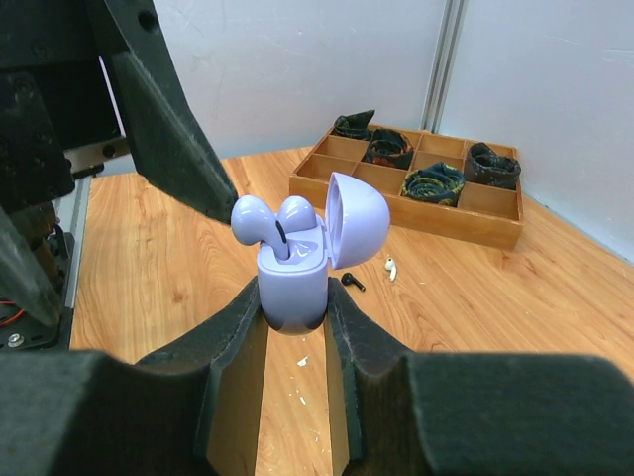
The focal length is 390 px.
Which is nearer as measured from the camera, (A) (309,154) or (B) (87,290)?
(B) (87,290)

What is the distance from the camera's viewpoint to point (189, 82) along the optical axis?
0.668 meters

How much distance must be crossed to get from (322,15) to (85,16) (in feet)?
2.076

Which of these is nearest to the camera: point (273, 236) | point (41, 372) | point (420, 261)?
point (41, 372)

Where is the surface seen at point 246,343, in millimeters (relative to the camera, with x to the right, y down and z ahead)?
(-15, 24, 85)

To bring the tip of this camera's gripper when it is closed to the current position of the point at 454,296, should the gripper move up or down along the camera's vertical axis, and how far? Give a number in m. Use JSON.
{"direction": "down", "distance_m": 0.055}

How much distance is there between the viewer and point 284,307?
0.347ft

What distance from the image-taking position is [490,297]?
1.561ft

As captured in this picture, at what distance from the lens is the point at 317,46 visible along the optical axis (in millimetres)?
717

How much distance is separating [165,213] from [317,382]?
0.365 metres

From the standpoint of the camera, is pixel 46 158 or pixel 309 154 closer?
pixel 46 158

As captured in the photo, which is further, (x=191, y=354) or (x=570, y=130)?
(x=570, y=130)

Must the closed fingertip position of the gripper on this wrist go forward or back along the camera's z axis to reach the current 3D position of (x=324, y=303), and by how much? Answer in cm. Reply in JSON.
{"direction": "back", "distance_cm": 3.7}

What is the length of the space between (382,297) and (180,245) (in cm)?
28.5

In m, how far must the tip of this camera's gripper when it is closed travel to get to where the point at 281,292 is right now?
0.046

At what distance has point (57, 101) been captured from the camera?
0.158 meters

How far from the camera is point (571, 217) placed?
2.072 ft

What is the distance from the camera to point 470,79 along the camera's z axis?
2.564ft

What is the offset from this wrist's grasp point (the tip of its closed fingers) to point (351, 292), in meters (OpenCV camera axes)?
(0.052, 0.050, 0.327)

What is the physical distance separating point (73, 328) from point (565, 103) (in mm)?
755

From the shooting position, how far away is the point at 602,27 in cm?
53.4

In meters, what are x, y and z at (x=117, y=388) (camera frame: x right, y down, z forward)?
(-0.017, 0.013, 0.033)

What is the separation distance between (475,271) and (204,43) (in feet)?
1.842

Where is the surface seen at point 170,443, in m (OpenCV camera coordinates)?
(-0.016, 0.023, 0.042)

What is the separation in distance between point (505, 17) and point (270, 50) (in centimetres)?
41.9

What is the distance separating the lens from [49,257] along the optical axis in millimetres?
442

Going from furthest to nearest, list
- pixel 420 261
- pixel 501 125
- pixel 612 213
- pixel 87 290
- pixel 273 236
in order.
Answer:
pixel 501 125 → pixel 612 213 → pixel 420 261 → pixel 87 290 → pixel 273 236
